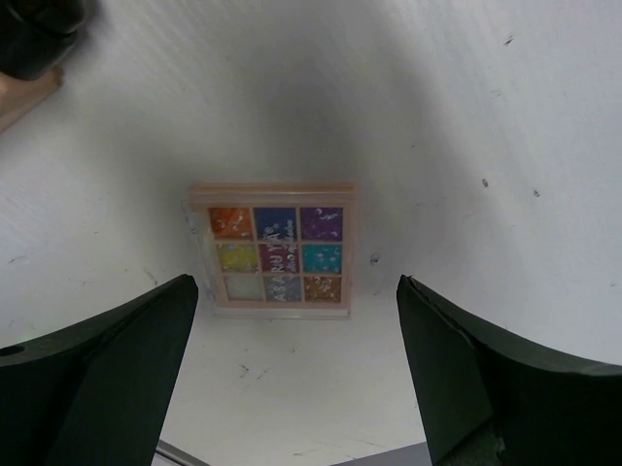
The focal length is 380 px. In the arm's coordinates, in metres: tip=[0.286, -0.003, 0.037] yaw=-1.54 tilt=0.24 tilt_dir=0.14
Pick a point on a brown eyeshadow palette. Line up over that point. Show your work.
Brown eyeshadow palette: pixel (275, 242)
Where the gripper would land: (298, 243)
Gap right in the image ≈ -0.010 m
Gap up in the image ≈ -0.001 m
Image right, in the arm's axes = (cos(yaw), sin(yaw)) = (cos(-1.54), sin(-1.54)) = (0.031, -1.000)
Image up, in the arm's axes = (-sin(yaw), cos(yaw)) = (1.000, 0.031)
Move = gap right × image right + gap up × image up = -0.010 × (0.031, -1.000) + (-0.001) × (1.000, 0.031) = (-0.001, 0.010) m
New position = tip + move = (0.286, -0.003) + (-0.001, 0.010) = (0.285, 0.007) m
Distance to move = √((-0.001)² + 0.010²) = 0.010 m
Lined up before the move (within 0.02 m)? 0.010 < 0.02, so yes
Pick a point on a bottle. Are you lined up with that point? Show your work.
Bottle: pixel (37, 28)
Where the gripper would land: (298, 243)
Gap right in the image ≈ -0.069 m
Gap up in the image ≈ 0.086 m
Image right, in the arm's axes = (cos(yaw), sin(yaw)) = (cos(-1.54), sin(-1.54)) = (0.031, -1.000)
Image up, in the arm's axes = (-sin(yaw), cos(yaw)) = (1.000, 0.031)
Move = gap right × image right + gap up × image up = -0.069 × (0.031, -1.000) + 0.086 × (1.000, 0.031) = (0.084, 0.072) m
New position = tip + move = (0.286, -0.003) + (0.084, 0.072) = (0.370, 0.069) m
Distance to move = √(0.084² + 0.072²) = 0.111 m
Lined up (within 0.02 m)? 0.111 ≥ 0.02, so no
